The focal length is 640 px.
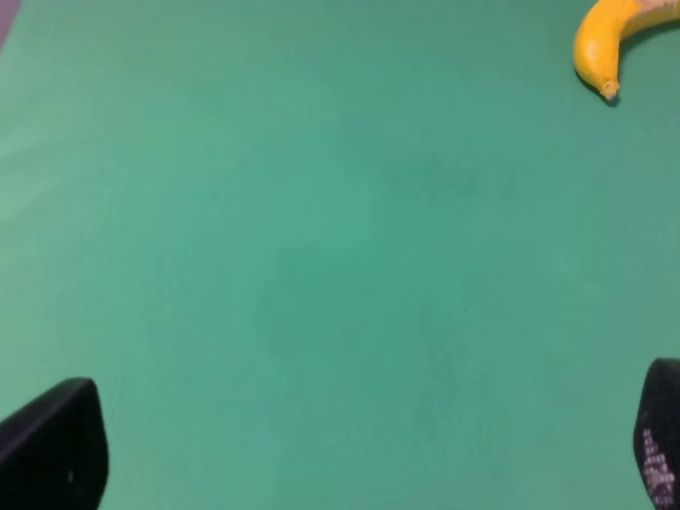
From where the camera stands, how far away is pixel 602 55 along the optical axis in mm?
485

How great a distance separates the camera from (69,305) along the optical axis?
38.7 cm

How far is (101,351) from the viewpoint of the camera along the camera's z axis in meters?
0.373

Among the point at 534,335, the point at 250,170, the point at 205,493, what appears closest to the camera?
the point at 205,493

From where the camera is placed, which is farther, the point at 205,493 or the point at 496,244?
the point at 496,244

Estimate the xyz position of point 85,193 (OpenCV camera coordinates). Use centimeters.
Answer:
(-16.8, -3.8, 43.0)

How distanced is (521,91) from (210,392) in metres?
0.318

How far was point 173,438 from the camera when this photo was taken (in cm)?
34.8

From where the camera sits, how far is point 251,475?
339 mm

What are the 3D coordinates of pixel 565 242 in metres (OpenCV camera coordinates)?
(0.147, -0.006, 0.422)

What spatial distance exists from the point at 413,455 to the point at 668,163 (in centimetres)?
28.1

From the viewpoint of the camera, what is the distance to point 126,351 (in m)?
0.373

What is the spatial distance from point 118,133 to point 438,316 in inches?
10.12

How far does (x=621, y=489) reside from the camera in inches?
13.46

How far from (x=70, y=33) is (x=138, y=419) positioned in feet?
1.058

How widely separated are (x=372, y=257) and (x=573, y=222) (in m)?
0.137

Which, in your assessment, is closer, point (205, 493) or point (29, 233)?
point (205, 493)

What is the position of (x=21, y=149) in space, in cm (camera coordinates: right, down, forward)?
(-21.8, -7.0, 44.8)

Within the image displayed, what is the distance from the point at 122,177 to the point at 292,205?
0.117 m

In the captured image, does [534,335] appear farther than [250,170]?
No

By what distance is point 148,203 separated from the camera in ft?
1.404

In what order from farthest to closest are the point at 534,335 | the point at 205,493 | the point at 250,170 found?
the point at 250,170 → the point at 534,335 → the point at 205,493

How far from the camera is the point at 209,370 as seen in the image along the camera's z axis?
0.368 m
